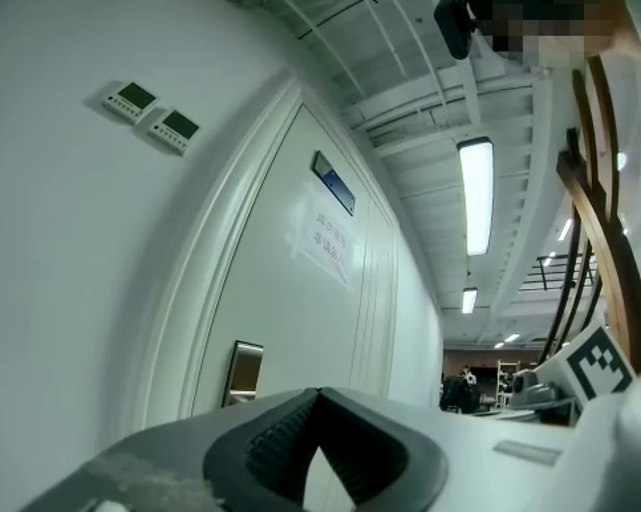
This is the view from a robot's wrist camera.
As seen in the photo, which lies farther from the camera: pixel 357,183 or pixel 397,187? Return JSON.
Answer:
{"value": "pixel 397,187"}
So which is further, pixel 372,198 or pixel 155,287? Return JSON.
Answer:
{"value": "pixel 372,198"}
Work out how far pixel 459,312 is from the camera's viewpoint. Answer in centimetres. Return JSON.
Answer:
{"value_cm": 301.6}
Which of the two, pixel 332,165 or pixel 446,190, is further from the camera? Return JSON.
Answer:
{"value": "pixel 446,190"}
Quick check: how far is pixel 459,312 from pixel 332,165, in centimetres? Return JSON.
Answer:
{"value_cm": 349.6}
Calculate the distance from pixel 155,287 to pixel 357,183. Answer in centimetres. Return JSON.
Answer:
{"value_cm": 90.8}
